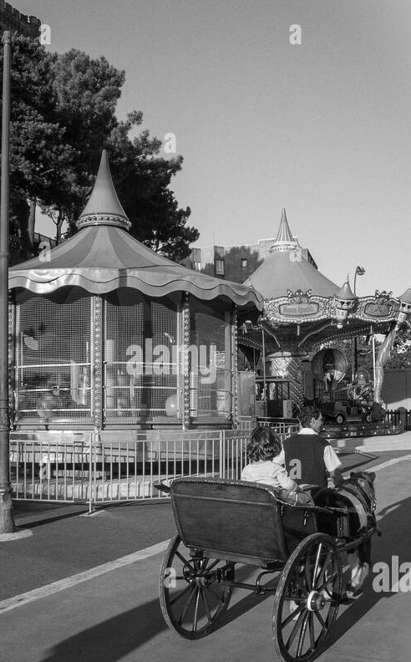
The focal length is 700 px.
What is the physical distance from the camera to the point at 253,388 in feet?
74.7

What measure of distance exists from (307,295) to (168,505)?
19.4 metres

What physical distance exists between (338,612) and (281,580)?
69.7 inches

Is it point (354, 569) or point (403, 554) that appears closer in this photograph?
point (354, 569)

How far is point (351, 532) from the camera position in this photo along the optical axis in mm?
6304

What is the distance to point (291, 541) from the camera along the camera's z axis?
5211 millimetres

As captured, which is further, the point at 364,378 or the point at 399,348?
the point at 399,348

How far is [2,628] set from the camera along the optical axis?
528 cm

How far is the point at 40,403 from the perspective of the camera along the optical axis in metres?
15.4

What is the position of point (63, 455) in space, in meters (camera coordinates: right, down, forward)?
(-2.42, 2.13, 11.78)

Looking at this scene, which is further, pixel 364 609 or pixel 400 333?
pixel 400 333

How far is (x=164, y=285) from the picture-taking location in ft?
48.1

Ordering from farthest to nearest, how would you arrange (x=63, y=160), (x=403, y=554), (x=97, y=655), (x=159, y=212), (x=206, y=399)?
(x=159, y=212)
(x=63, y=160)
(x=206, y=399)
(x=403, y=554)
(x=97, y=655)

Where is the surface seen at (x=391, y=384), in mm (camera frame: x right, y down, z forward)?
(11676, 3440, 44681)

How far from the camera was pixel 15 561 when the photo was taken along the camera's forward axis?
7486 millimetres

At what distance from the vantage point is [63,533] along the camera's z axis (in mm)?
9019

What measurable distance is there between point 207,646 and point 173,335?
37.2 feet

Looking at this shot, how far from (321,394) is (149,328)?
19742 mm

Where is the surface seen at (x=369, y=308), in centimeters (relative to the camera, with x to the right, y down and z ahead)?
(693, -93, 3036)

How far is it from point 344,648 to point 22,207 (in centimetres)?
3059

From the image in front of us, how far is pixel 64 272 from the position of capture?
14.6m

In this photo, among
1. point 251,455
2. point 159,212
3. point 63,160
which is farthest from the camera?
point 159,212

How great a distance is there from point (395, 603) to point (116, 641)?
2.68m
